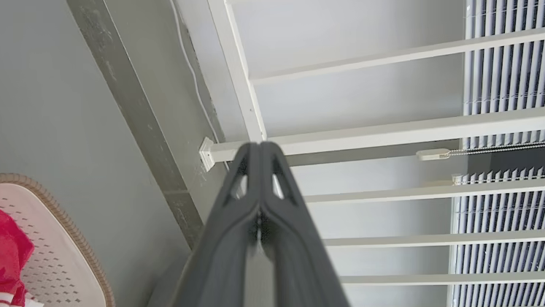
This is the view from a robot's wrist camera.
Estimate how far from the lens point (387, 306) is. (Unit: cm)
About 133.5 cm

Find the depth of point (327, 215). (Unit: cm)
About 120.2 cm

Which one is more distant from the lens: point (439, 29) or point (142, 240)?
Point (439, 29)

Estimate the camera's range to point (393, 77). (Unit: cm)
About 103.7 cm

